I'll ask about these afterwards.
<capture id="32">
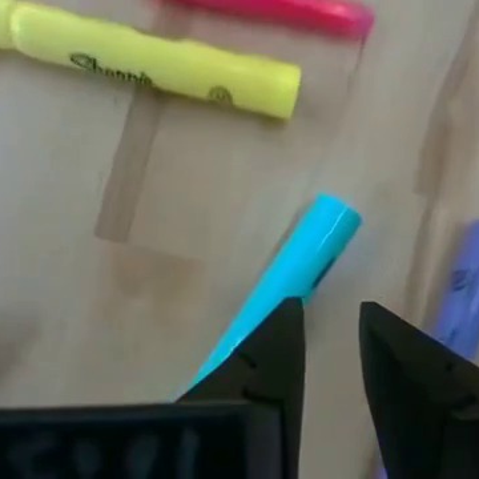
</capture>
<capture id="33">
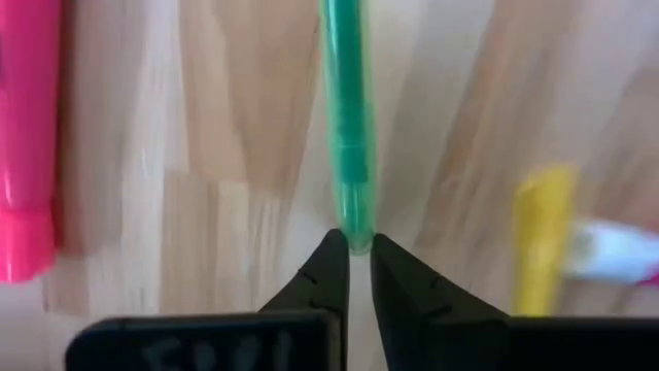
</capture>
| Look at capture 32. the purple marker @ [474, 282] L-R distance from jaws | 5 cm right |
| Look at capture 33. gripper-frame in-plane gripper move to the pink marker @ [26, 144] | 10 cm left, then 3 cm up |
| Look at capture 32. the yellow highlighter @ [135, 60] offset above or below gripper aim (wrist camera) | 6 cm up |
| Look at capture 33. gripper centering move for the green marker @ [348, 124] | 1 cm left, then 4 cm up |
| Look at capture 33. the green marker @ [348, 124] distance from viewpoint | 10 cm |
